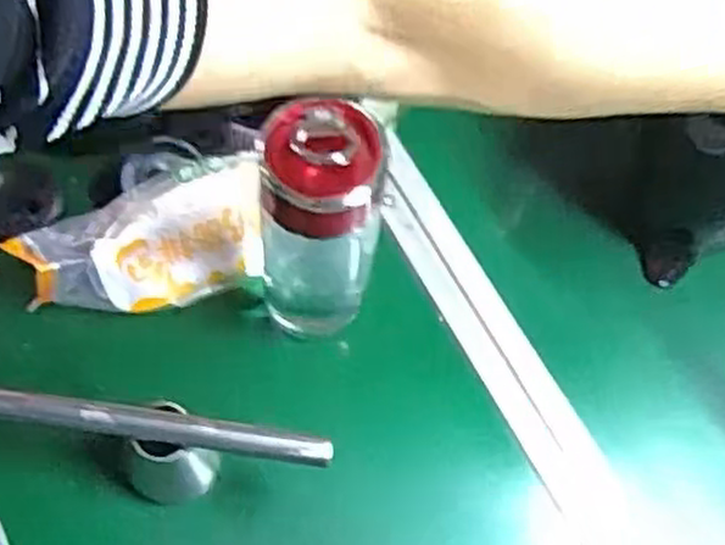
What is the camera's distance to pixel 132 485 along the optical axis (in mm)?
518

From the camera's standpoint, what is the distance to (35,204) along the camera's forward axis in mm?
603

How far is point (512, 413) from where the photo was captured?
59.2cm

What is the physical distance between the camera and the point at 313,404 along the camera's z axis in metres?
0.57

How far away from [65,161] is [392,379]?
0.28m

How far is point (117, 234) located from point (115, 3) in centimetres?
31.9

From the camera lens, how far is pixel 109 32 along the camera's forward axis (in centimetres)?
25.0

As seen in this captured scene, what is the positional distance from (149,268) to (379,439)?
188 millimetres

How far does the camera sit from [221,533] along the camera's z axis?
0.52 metres

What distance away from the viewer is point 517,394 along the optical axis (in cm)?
59.7

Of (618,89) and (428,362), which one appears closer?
(618,89)

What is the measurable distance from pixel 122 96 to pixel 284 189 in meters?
0.18

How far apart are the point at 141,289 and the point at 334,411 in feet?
0.49

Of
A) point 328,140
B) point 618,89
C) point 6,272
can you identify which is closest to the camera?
point 618,89

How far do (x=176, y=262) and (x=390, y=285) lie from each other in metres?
0.14

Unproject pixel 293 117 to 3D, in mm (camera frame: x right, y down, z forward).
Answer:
(-37, -76, 455)

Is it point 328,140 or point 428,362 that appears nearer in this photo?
point 328,140

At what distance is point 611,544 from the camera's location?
557 mm

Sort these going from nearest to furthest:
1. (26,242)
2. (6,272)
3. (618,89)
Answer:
(618,89) → (26,242) → (6,272)

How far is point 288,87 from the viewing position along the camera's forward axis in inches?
12.08

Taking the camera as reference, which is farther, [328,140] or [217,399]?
[217,399]

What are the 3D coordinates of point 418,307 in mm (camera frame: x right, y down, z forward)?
(37, 27, 590)

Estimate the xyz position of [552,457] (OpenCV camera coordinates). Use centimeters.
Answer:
(12.9, 12.8, 58.3)
